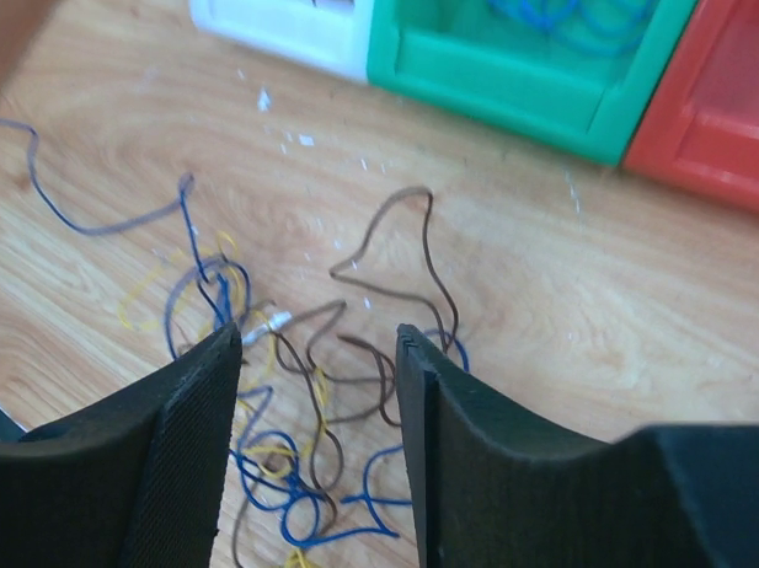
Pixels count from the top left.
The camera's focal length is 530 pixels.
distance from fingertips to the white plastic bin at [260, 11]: 20 cm.
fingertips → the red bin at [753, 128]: 17 cm.
